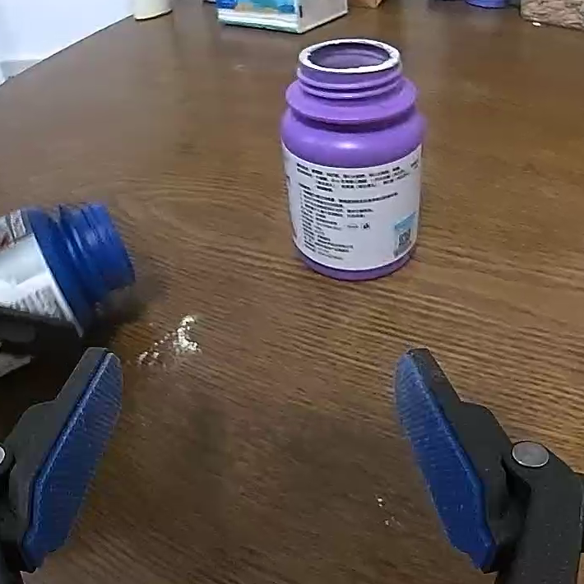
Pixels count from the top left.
Considering the location of the tissue box seen at x=273, y=2, what displacement along the camera's left/right, up/down and forward/back would the purple bottle seen at x=350, y=128 need to reach it?
Answer:
left 1.8 centimetres, then up 21.1 centimetres, then forward 34.3 centimetres
Is the purple bottle too wide to fit between gripper fingers opened all the way to 2 centimetres?
Answer:
yes
